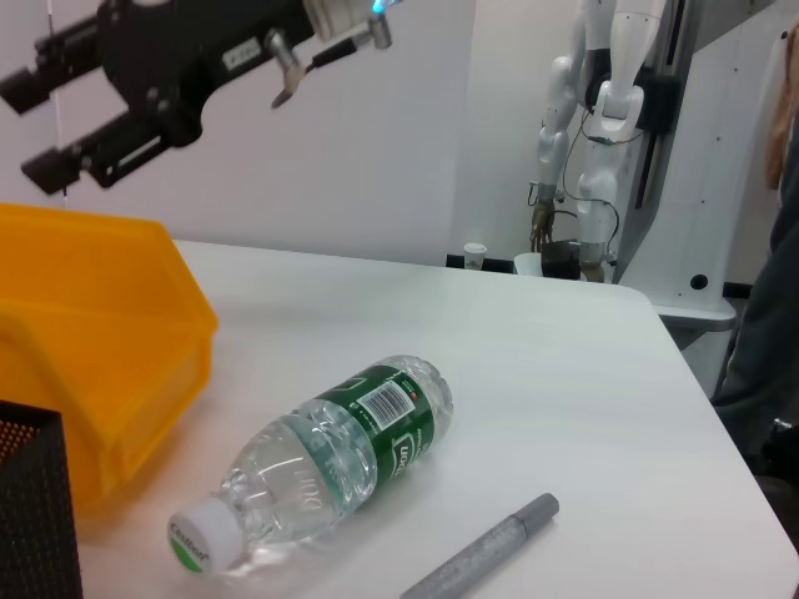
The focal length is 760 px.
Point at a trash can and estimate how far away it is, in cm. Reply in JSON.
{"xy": [101, 362], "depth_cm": 47.5}
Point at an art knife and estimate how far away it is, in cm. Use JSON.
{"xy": [487, 549], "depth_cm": 36.7}
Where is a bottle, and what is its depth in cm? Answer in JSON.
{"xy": [326, 456], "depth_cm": 36.2}
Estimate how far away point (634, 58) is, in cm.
174.6
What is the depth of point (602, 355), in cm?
61.1
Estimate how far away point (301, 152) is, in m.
0.763
